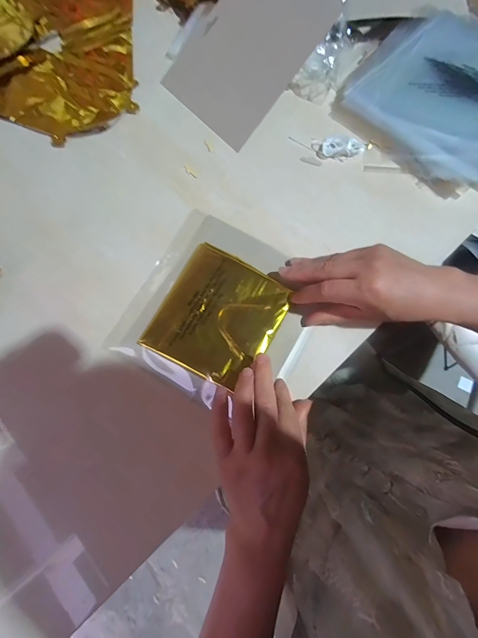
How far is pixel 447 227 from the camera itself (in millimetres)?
373

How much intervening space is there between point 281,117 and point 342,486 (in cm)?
46.3

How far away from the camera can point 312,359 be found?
1.066 feet

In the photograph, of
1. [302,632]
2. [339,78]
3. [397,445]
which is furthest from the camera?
[339,78]

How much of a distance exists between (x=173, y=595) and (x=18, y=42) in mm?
1409

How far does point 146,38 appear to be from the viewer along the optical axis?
442mm

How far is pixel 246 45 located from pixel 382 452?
54.3 centimetres

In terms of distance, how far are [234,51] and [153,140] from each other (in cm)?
16.7

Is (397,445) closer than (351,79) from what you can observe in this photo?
Yes

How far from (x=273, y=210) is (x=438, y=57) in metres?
0.311

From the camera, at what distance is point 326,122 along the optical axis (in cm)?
40.3

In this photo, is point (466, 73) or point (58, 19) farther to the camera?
point (58, 19)

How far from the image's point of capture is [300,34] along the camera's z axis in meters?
0.393

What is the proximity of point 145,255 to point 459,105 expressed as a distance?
0.437 meters

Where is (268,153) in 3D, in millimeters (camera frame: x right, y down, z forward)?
(39, -219, 397)

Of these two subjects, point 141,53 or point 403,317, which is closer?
point 403,317

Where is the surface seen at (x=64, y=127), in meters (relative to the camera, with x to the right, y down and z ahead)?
(-0.231, -0.255, 0.398)

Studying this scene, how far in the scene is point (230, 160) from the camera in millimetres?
393

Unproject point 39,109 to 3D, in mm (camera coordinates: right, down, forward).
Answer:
(-271, -284, 407)

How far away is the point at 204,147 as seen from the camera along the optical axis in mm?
395

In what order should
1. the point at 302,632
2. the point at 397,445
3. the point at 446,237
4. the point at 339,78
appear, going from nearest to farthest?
the point at 302,632
the point at 397,445
the point at 446,237
the point at 339,78

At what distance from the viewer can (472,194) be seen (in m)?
0.374

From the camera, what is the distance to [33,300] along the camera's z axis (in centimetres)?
33.8
